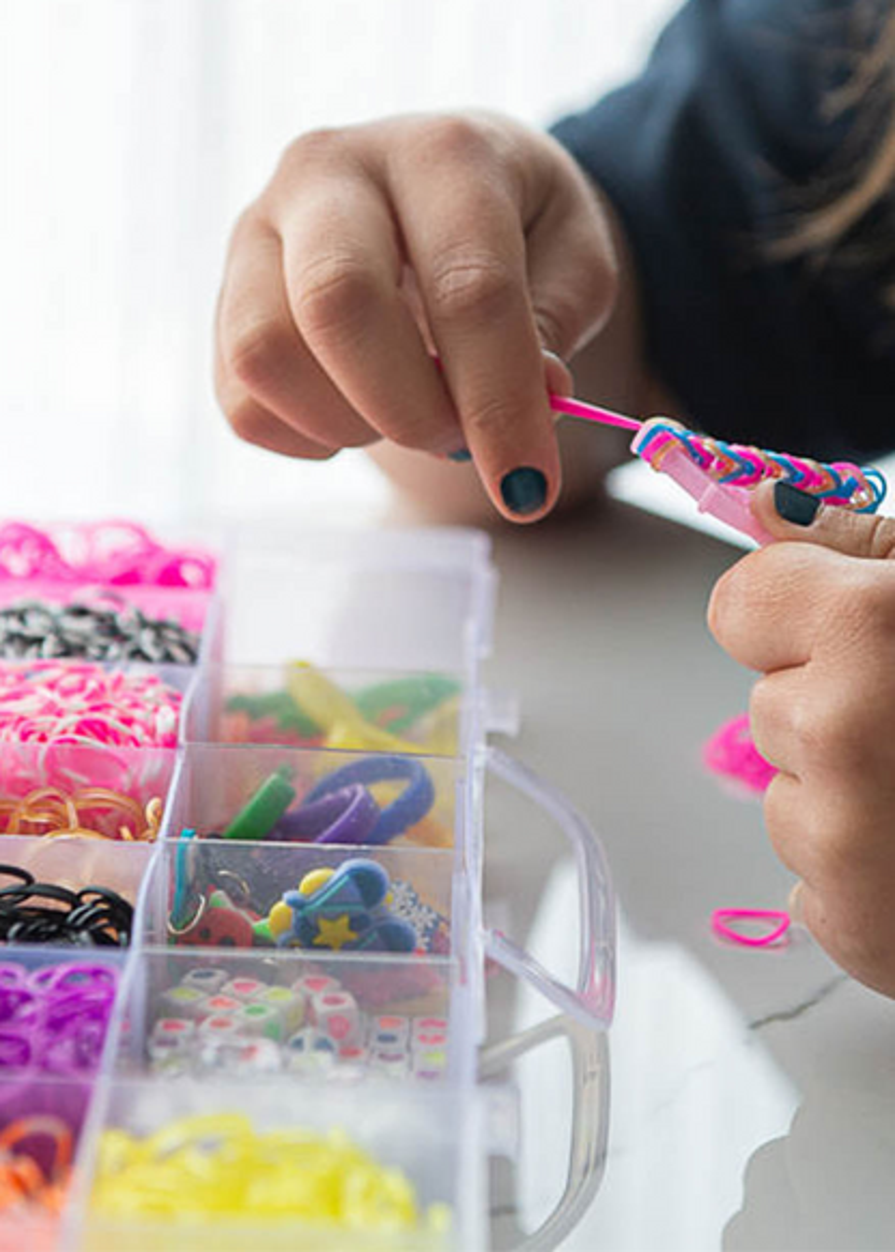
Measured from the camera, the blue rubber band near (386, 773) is 17 inches away.
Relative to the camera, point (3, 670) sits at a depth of 18 inches.
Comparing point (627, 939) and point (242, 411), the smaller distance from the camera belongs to point (627, 939).
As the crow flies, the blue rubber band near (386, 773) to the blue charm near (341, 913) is 2 inches.
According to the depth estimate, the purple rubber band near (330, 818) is 17 inches from the camera.
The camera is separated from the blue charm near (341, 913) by 16 inches.
